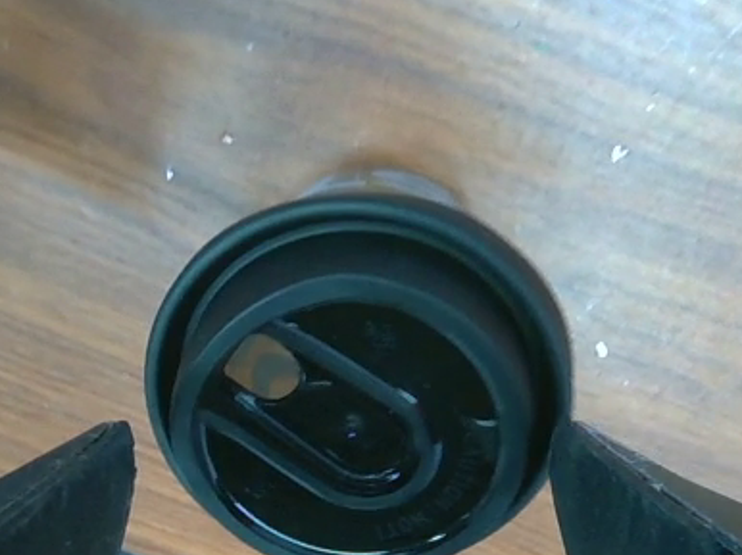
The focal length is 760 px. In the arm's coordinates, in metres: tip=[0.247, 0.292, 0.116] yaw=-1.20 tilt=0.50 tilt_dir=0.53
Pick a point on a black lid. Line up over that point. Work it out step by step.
Black lid: pixel (358, 354)
Spot straight below the gripper: (339, 433)
Offset right in the image ~ 0.004 m
Offset up in the image ~ 0.019 m
Image right, in the arm's axes = (cos(yaw), sin(yaw)) = (cos(-1.20), sin(-1.20)) = (0.362, -0.932)
Image up, in the arm's axes = (-sin(yaw), cos(yaw)) = (0.932, 0.362)
Move = offset right * image right + offset up * image up = 0.004 * (0.362, -0.932) + 0.019 * (0.932, 0.362) = (0.019, 0.003) m
New position = tip + move = (0.247, 0.292) + (0.019, 0.003) = (0.266, 0.295) m
Length of the move = sqrt(0.019**2 + 0.003**2) = 0.019 m
Already lined up (within 0.02 m)? 0.019 < 0.02, so yes
